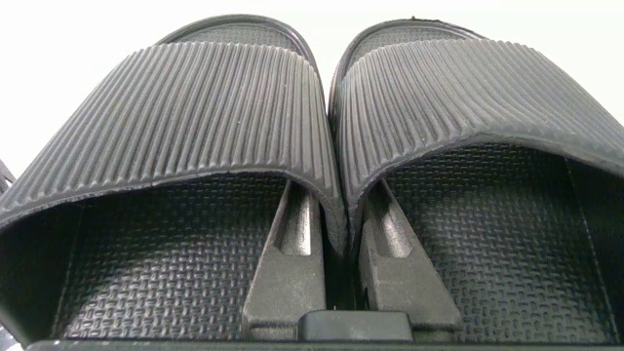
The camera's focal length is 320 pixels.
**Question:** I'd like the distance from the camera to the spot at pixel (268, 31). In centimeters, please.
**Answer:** 16.9 cm

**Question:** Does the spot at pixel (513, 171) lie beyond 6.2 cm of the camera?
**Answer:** Yep

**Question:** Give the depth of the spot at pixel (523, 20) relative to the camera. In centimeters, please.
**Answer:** 33.5 cm

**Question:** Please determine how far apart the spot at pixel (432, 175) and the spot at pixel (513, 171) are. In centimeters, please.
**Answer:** 3.3 cm

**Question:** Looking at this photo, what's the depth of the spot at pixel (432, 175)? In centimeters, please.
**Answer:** 11.0 cm

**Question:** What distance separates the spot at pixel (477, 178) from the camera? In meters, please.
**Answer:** 0.117 m

